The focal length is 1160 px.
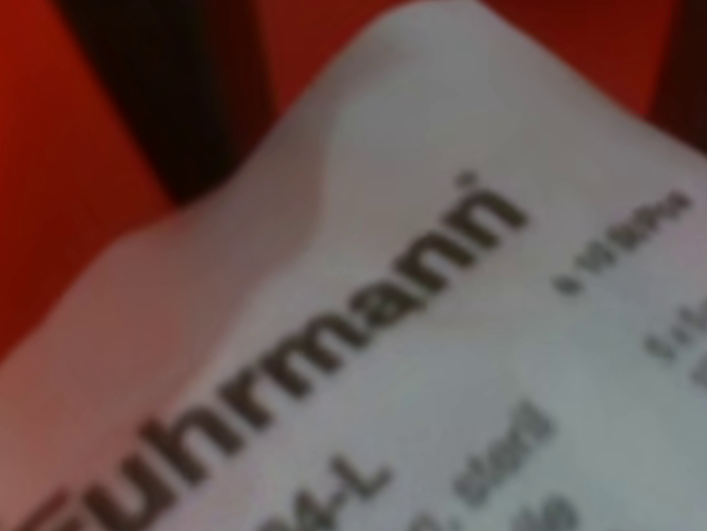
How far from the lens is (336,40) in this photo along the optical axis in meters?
0.121

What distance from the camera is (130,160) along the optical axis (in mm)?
115

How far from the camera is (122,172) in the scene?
0.375ft

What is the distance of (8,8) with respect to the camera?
0.130 meters

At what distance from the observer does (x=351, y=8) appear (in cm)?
12.4

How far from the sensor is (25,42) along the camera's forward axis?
0.416 ft

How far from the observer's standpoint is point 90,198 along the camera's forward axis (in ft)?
0.369

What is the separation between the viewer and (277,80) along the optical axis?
0.119 meters

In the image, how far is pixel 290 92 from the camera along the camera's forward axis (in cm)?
11.8
